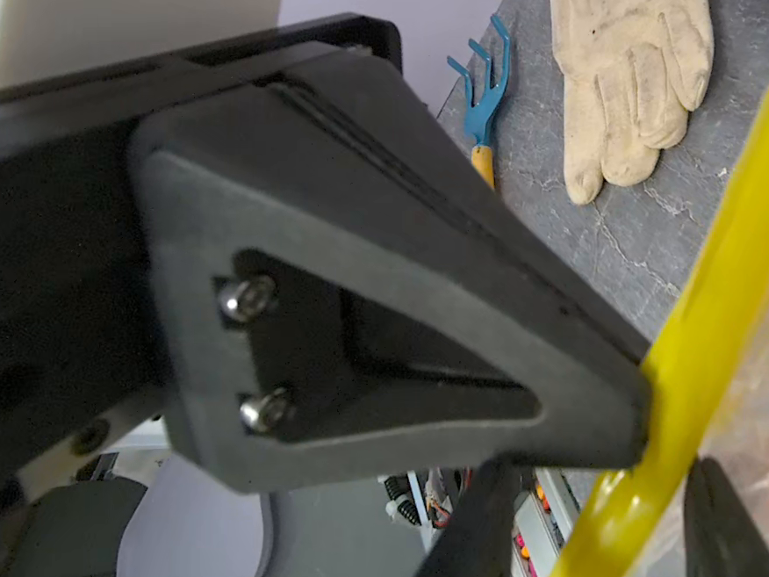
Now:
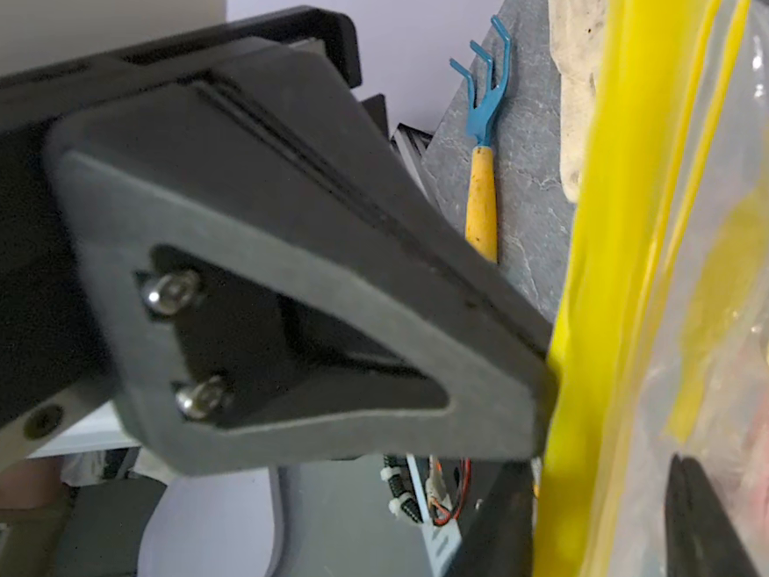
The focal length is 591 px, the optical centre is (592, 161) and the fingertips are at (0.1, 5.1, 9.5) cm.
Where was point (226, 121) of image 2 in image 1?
[308, 124]
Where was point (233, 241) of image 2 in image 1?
[325, 245]
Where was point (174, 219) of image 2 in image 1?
[264, 223]
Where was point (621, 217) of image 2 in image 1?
[749, 237]
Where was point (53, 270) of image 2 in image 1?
[123, 275]
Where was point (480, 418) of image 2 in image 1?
[575, 428]
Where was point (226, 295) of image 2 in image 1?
[296, 303]
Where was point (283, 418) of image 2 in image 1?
[353, 431]
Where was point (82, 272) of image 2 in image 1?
[154, 277]
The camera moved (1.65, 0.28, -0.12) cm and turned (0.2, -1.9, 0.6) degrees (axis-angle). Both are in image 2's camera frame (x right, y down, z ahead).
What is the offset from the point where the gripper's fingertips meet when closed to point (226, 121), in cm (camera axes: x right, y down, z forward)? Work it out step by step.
Match in image 1: (308, 124)
Lens distortion: small
Without the rotation = (308, 124) rotated by (-0.2, 1.9, -0.6) degrees = (331, 129)
Shift in x = 331 - 226 = 105 px
Pixels from centre = 331 - 592 = -261 px
Depth = (focal length × move right - pixels from centre × move ahead) / shift = (591 × 1.65 - (-261) × (-0.12)) / 105 = (975.15 - 31.32) / 105 = 943.83 / 105 = 9.0 cm
Right of the camera = (x - centre x) × depth / focal length = (226 - 592) × 9.0 / 591 = -5.6 cm
Down from the camera = (y - centre y) × depth / focal length = (121 - 161) × 9.0 / 591 = -0.6 cm
From the fingertips = (right, down, depth) - fingertips = (-5.6, -0.6, 9.0) - (0.1, 5.1, 9.5) = (-5.7, -5.7, -0.5) cm
Would the fingertips close on that exact spot? no
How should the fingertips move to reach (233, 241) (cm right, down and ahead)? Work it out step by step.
Match in image 1: (325, 245)
Lens distortion: small
Without the rotation = (325, 245) rotated by (-0.2, 1.9, -0.6) degrees = (349, 249)
Shift in x = 349 - 233 = 116 px
Pixels from centre = 349 - 592 = -243 px
Depth = (focal length × move right - pixels from centre × move ahead) / shift = (591 × 1.65 - (-243) × (-0.12)) / 116 = (975.15 - 29.16) / 116 = 945.99 / 116 = 8.2 cm
Right of the camera = (x - centre x) × depth / focal length = (233 - 592) × 8.2 / 591 = -5.0 cm
Down from the camera = (y - centre y) × depth / focal length = (241 - 161) × 8.2 / 591 = 1.1 cm
From the fingertips = (right, down, depth) - fingertips = (-5.0, 1.1, 8.2) - (0.1, 5.1, 9.5) = (-5.1, -4.0, -1.3) cm
Would the fingertips close on that exact spot? no
